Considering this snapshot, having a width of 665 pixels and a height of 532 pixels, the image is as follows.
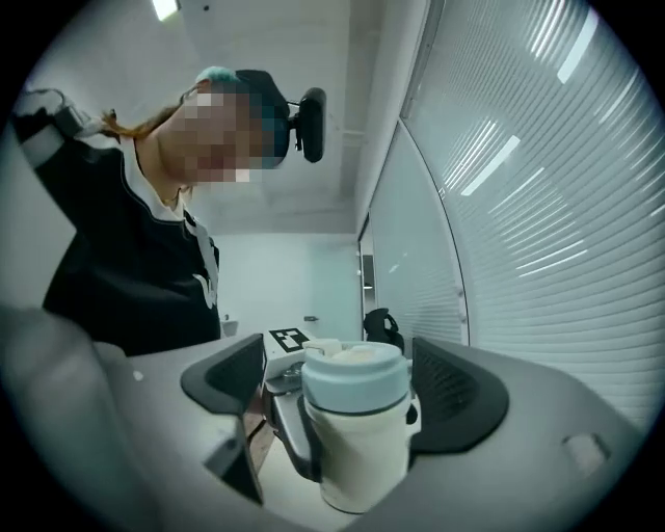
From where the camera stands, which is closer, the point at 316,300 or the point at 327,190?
the point at 316,300

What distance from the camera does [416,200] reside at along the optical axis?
2.628 feet

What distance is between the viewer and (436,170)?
1.927ft

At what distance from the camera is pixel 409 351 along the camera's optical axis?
0.83m

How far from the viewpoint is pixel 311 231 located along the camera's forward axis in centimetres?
279.4

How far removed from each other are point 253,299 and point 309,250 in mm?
1248

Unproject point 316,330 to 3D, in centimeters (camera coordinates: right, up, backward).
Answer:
(-28.7, -99.3, -224.8)

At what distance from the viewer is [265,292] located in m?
2.42

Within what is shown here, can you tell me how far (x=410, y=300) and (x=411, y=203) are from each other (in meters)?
0.58

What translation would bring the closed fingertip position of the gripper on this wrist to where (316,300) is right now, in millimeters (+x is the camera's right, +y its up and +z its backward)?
(-290, -505, -2284)

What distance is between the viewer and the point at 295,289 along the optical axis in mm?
2445

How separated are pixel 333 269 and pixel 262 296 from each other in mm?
1242

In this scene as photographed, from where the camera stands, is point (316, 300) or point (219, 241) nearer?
point (316, 300)

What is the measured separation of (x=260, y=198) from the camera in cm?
276.9

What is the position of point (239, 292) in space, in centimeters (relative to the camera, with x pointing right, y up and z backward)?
(-163.3, -47.0, -241.1)

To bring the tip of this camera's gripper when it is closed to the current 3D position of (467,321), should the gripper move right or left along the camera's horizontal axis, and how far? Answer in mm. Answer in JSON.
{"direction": "right", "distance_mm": 462}

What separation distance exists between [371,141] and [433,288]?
1.77m

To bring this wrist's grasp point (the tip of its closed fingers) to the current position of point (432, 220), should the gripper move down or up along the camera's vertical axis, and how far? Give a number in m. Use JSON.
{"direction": "up", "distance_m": 0.262}

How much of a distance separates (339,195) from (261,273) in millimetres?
2082

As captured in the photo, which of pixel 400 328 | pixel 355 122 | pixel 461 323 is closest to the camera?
pixel 461 323

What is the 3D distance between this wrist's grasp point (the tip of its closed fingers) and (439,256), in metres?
0.70

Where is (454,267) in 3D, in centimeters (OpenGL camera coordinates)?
(45.1, -1.0, -51.3)

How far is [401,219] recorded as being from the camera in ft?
3.30

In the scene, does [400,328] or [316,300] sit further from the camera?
[316,300]

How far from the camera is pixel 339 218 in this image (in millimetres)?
2888

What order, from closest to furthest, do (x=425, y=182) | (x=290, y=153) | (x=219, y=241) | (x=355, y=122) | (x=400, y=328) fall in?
(x=425, y=182) < (x=400, y=328) < (x=355, y=122) < (x=290, y=153) < (x=219, y=241)

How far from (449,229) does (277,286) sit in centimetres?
241.9
